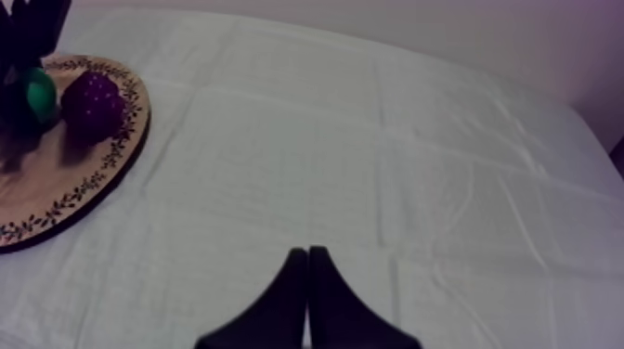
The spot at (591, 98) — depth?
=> The spot at (591, 98) sits about 67.5cm away.
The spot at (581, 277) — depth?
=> The spot at (581, 277) sits about 35.9cm away.
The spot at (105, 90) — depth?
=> The spot at (105, 90) sits about 28.4cm away.
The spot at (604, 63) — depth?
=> The spot at (604, 63) sits about 61.1cm away.
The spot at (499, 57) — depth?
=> The spot at (499, 57) sits about 62.4cm away.
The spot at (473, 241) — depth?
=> The spot at (473, 241) sits about 35.7cm away.
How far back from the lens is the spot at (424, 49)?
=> I'd say 62.5cm.
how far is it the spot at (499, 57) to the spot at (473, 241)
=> About 44.7cm.
